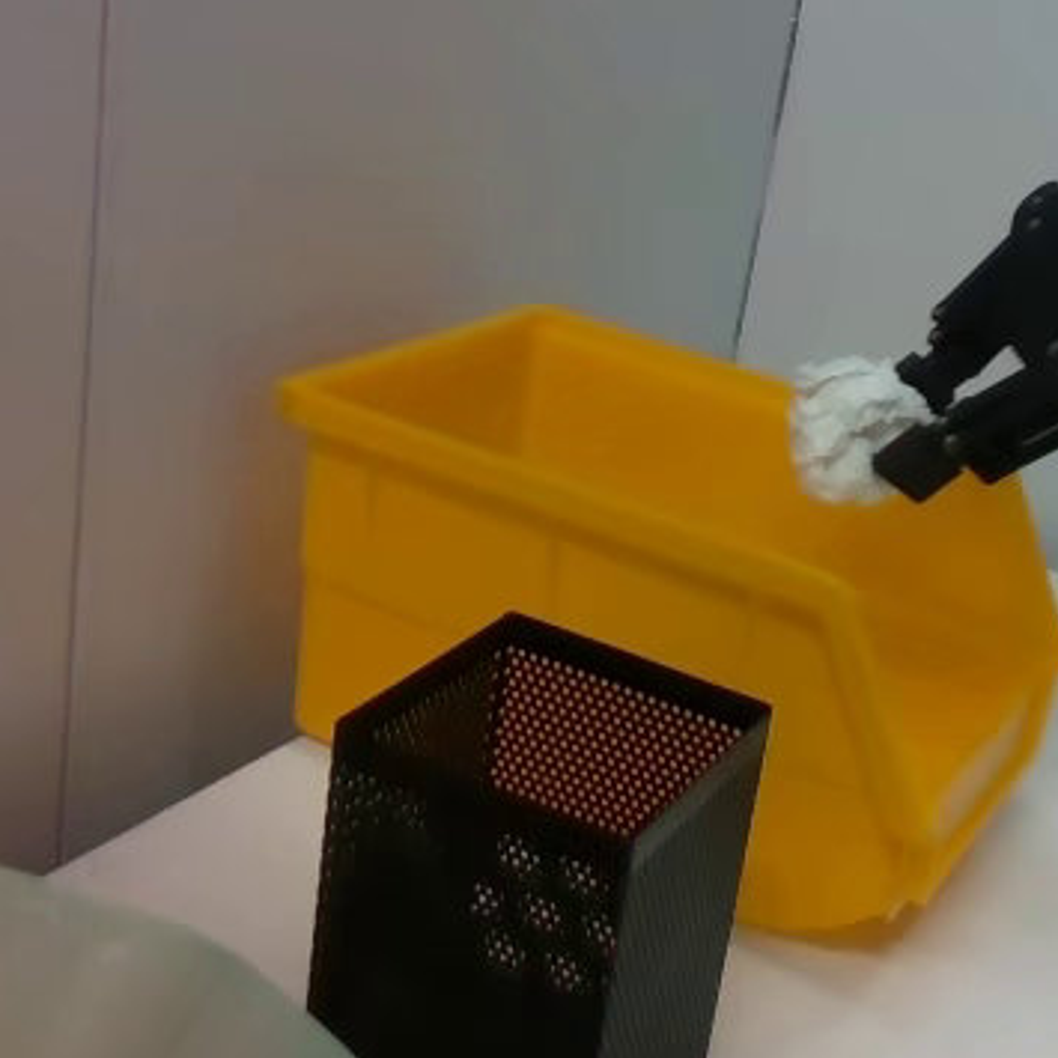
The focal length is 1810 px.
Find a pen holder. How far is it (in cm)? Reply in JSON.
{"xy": [540, 812], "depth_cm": 35.9}
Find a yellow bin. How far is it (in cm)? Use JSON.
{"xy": [612, 529], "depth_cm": 48.8}
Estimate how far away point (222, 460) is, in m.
0.553
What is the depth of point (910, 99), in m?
0.828
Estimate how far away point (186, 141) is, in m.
0.499
